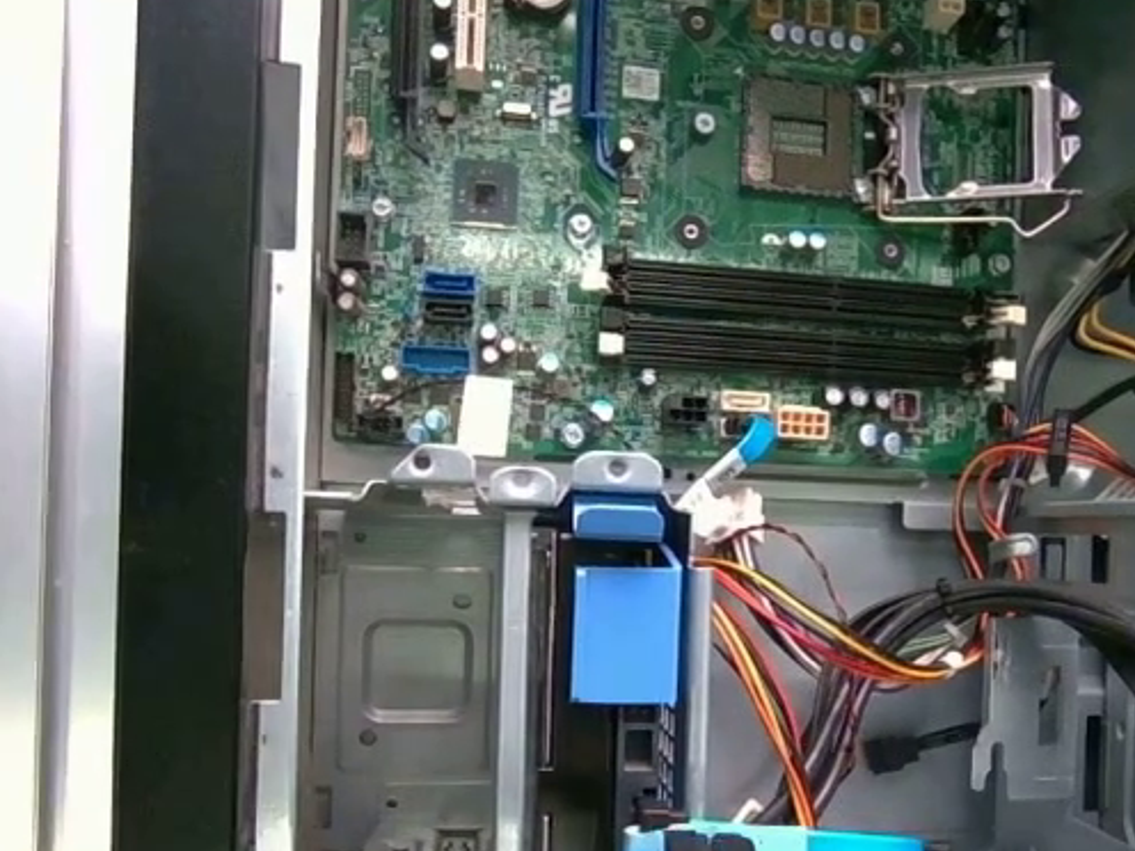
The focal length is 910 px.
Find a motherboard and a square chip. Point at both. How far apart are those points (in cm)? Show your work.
Motherboard: at (607, 172), depth: about 30.4 cm
Square chip: at (799, 124), depth: about 32.3 cm
Offset in the image plane: about 7.2 cm
Depth offset = 32.3 - 30.4 = 1.9 cm
Straight-line distance = sqrt(offset in the image plane^2 + depth offset^2) = sqrt(7.2^2 + 1.9^2) = 7.4 cm
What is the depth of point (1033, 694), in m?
0.295
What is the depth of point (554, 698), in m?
0.174
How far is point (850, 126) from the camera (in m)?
0.325
